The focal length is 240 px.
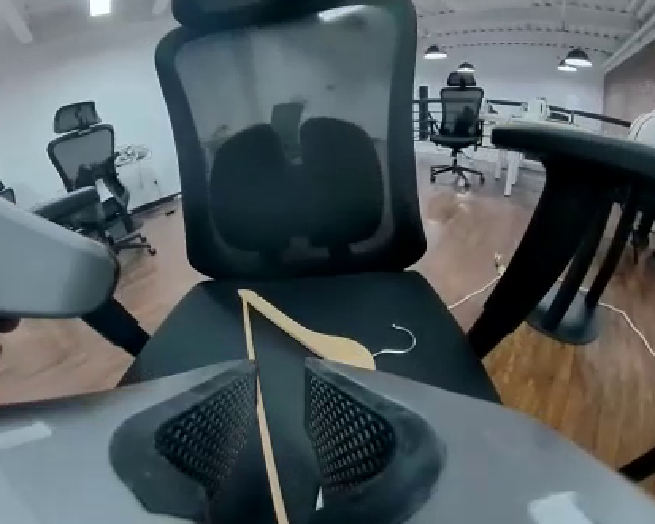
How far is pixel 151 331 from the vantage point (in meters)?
0.98

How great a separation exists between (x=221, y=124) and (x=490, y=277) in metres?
1.40

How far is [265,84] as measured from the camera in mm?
331

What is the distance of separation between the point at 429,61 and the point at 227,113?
6.20 meters

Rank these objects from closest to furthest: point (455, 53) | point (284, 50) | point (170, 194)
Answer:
point (284, 50), point (170, 194), point (455, 53)

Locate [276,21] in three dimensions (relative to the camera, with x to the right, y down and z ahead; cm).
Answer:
(-6.9, -41.3, 28.9)

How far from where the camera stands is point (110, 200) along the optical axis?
47.01 inches

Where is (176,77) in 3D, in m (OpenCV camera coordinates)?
(-0.271, -0.349, 0.313)

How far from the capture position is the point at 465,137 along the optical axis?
235.6 cm

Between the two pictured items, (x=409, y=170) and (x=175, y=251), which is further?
(x=175, y=251)

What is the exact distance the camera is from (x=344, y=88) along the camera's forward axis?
1.105 feet

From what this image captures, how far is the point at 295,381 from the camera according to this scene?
0.927ft

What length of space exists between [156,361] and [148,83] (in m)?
3.46

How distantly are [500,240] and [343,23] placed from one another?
1664 millimetres

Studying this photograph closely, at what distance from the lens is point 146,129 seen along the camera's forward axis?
2.18 m

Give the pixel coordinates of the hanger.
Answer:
(340, 350)

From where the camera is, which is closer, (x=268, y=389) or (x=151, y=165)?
(x=268, y=389)

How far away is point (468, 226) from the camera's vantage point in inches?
66.43
